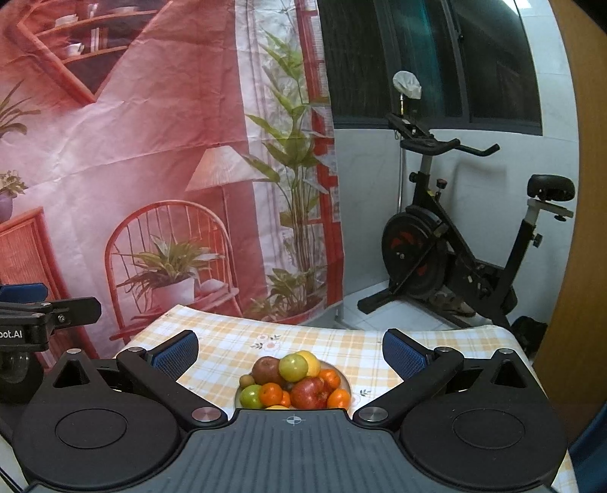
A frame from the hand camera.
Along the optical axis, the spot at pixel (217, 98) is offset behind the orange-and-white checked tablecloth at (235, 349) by 135mm.
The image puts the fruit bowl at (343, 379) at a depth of 451mm.
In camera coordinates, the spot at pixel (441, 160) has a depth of 1345mm.
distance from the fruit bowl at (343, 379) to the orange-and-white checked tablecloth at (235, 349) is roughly 257mm
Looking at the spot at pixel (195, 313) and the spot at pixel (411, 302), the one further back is the spot at pixel (411, 302).
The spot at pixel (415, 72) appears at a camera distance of 1414mm.
